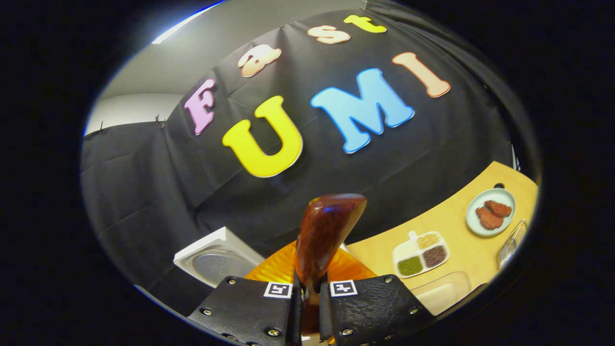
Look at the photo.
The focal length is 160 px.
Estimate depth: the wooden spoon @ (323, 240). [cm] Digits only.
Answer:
6.6
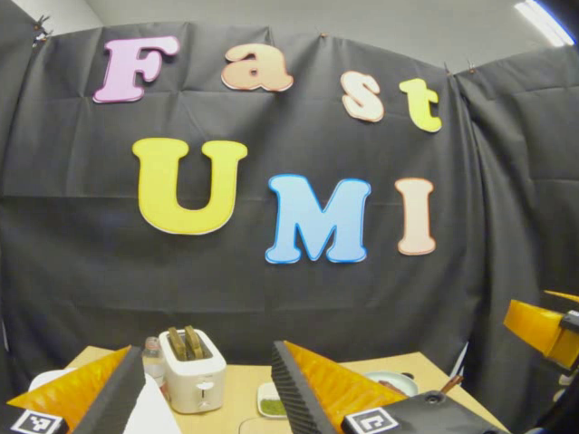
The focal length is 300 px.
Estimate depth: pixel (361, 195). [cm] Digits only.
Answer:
102.1
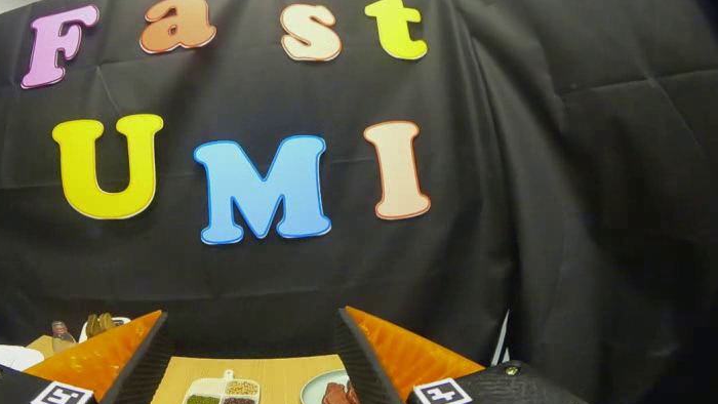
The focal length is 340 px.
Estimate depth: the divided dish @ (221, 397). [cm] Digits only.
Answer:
54.8
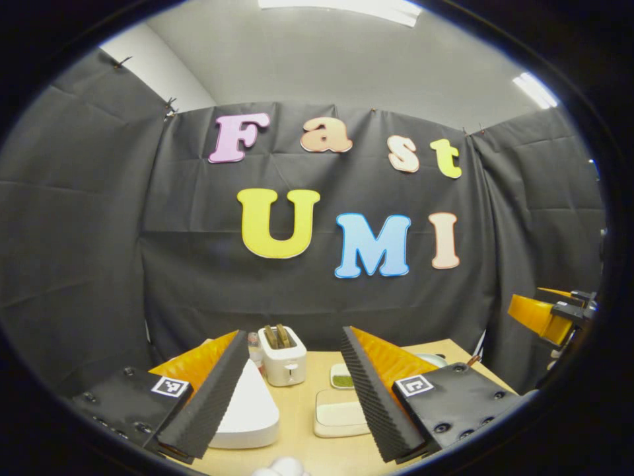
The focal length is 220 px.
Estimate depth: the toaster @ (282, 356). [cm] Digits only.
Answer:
56.2
